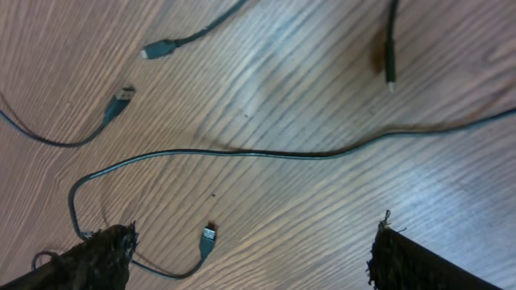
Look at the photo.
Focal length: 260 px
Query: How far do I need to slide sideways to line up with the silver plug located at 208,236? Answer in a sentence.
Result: The lateral shift required before the jaws line up with the silver plug located at 208,236 is 5.4 centimeters to the left.
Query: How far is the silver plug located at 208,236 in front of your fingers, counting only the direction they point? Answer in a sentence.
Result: Moving straight along its axis, the tool tip reaches the level of the silver plug located at 208,236 after 15.1 centimeters.
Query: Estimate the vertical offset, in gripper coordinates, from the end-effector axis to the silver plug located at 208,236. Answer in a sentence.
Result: The gripper's vertical error to the silver plug located at 208,236, expressed in its own frame, is 14.5 centimeters down.
